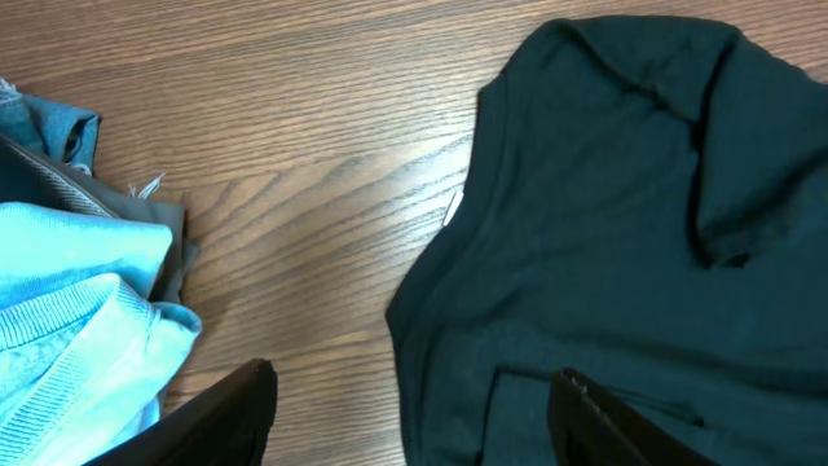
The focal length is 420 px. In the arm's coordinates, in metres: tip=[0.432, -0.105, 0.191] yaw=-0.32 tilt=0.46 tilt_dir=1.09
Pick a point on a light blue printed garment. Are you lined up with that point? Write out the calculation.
Light blue printed garment: at (65, 338)
Spot straight below the gripper: (392, 281)
Error right in the image: about -0.133 m
Error up in the image: about -0.010 m
Image right, in the arm's axes = (cos(yaw), sin(yaw)) = (cos(-0.32), sin(-0.32)) = (0.949, -0.315)
Image up, in the arm's axes = (-sin(yaw), cos(yaw)) = (0.315, 0.949)
Move = error right * image right + error up * image up = -0.133 * (0.949, -0.315) + (-0.010) * (0.315, 0.949) = (-0.129, 0.032) m
New position = tip + move = (0.432, -0.105) + (-0.129, 0.032) = (0.303, -0.073) m
Distance to move = sqrt((-0.129)^2 + 0.032^2) = 0.133 m
Lined up (within 0.02 m)? 0.133 >= 0.02, so no
